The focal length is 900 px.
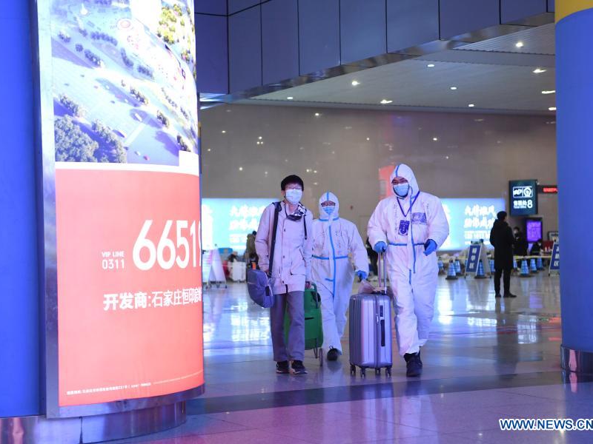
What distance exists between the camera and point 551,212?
127ft

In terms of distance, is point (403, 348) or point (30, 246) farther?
point (403, 348)

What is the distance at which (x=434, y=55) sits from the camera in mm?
23136

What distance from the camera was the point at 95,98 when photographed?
5.40 metres

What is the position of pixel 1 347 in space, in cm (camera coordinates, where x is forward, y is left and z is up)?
(534, 175, -75)

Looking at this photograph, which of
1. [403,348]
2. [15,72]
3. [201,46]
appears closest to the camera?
[15,72]

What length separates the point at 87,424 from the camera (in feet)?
17.7

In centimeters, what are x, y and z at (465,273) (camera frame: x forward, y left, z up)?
(3026, -566, -172)

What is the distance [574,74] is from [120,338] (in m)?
5.32

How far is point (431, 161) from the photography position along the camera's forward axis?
3628 cm

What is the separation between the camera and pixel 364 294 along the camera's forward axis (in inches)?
351

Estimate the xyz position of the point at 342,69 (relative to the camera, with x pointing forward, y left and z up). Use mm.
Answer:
(16468, -830, 2789)

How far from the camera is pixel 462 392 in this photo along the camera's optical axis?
24.2ft

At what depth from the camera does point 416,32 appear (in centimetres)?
1412

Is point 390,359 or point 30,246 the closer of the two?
point 30,246

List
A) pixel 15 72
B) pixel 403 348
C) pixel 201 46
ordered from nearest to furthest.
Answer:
pixel 15 72 → pixel 403 348 → pixel 201 46

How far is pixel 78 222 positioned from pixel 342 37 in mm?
11310

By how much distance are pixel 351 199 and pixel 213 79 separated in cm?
1680

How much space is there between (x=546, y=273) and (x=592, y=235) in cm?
2465

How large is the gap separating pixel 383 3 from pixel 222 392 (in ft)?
29.9

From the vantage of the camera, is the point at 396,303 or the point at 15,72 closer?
the point at 15,72

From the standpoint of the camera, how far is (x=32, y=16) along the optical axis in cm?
538

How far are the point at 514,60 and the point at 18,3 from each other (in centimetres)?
2053
